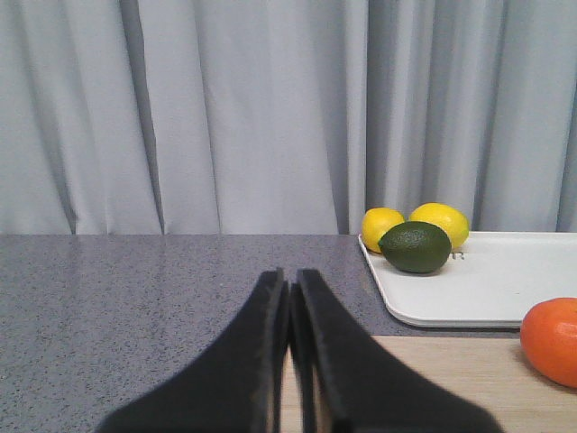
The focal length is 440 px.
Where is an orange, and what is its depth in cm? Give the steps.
Location: (550, 324)
Edge pixels: (548, 300), (548, 377)
Size in pixels = 377 − 300 = 77 px
Actual size ≈ 5.8 cm
Distance from the camera = focal length × actual size ÷ size in pixels = 440 × 5.8 ÷ 77 = 33.1 cm
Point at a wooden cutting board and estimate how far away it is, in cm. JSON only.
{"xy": [488, 372], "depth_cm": 35.6}
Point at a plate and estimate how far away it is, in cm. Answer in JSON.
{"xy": [501, 272], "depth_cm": 57.2}
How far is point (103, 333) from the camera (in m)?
0.436
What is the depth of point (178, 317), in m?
0.466
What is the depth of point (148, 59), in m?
0.632
